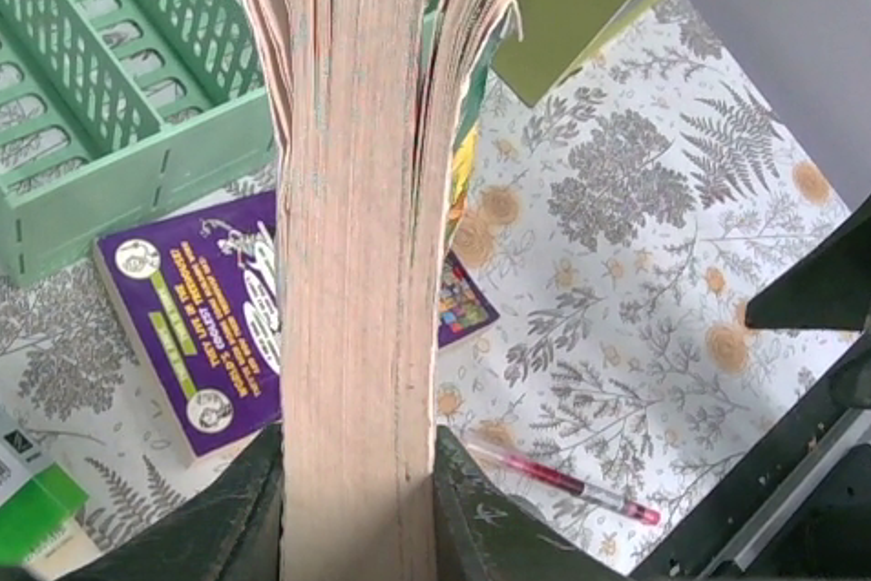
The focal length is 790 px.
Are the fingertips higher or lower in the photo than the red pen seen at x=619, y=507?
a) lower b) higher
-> b
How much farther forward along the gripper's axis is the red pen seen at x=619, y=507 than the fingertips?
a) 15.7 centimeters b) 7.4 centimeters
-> a
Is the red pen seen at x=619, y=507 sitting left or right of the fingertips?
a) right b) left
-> a
